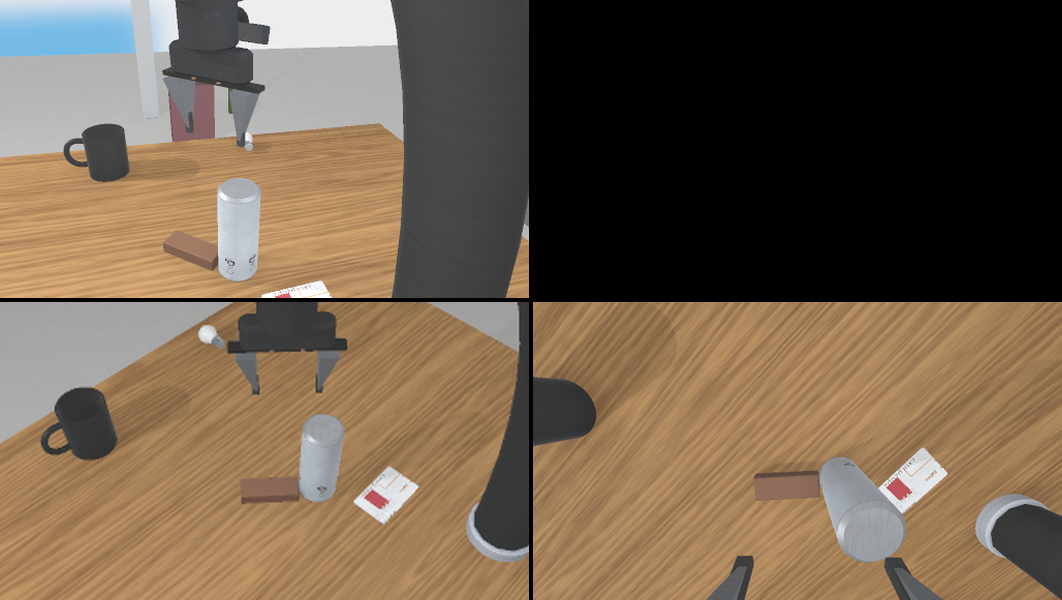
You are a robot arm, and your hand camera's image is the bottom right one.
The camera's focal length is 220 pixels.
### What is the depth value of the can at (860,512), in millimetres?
162 millimetres from the camera.

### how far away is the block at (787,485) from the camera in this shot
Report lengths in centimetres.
That's 27.8 centimetres.

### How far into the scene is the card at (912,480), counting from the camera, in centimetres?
It's about 30.0 centimetres away.

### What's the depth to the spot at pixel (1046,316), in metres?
Close to 0.257 metres.

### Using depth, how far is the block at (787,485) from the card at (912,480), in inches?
6.7 inches or so.

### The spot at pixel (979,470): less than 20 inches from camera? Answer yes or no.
Yes.

